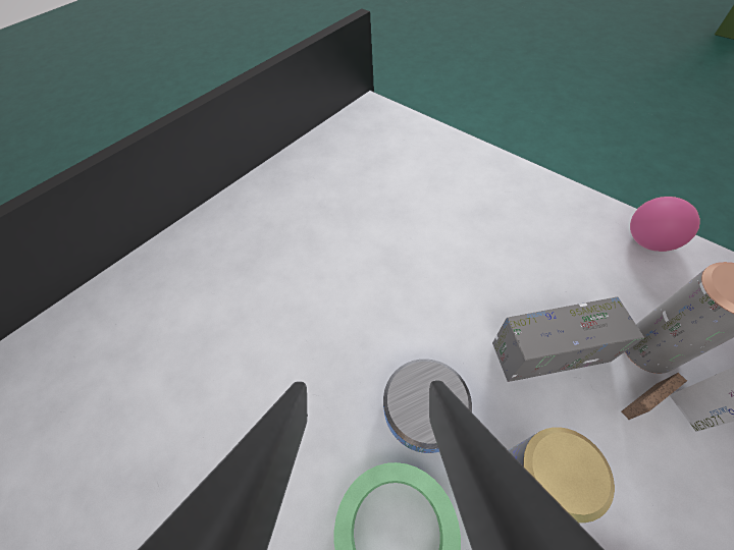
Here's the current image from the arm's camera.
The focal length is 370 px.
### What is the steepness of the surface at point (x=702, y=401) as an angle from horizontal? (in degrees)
Approximately 90 degrees.

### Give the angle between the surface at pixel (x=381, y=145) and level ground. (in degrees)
Approximately 0 degrees.

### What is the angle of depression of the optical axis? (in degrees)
Approximately 56 degrees.

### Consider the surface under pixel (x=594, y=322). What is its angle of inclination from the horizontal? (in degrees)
Approximately 0 degrees.

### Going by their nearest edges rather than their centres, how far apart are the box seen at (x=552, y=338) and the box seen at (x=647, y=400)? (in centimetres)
Approximately 4 cm.

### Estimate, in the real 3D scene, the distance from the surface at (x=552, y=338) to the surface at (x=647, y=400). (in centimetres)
Approximately 10 cm.

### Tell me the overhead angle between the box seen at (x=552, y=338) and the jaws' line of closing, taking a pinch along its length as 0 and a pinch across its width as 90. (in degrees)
Approximately 10 degrees.

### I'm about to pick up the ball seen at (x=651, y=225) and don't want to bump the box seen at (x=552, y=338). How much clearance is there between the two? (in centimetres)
Approximately 13 cm.

